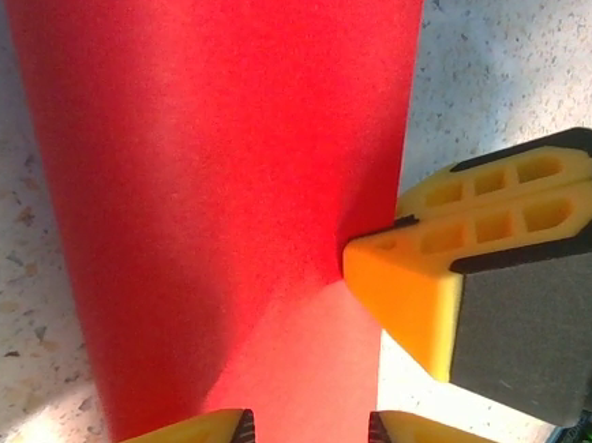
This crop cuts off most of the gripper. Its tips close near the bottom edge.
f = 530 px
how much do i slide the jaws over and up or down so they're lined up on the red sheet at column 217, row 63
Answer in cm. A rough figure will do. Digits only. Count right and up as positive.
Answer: -2, 6
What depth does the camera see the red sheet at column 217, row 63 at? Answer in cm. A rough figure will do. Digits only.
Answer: 9
